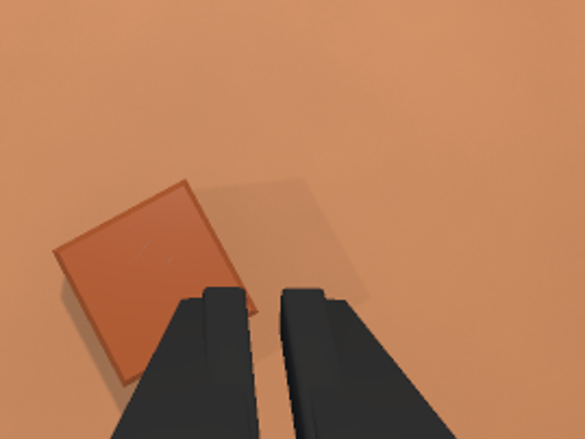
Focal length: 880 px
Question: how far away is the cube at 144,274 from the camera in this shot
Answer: about 19.3 cm

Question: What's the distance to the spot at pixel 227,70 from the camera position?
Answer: about 23.3 cm

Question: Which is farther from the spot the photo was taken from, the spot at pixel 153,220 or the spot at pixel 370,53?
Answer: the spot at pixel 370,53

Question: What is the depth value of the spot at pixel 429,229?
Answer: about 23.9 cm

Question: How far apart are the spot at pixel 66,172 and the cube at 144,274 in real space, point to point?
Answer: about 4.8 cm

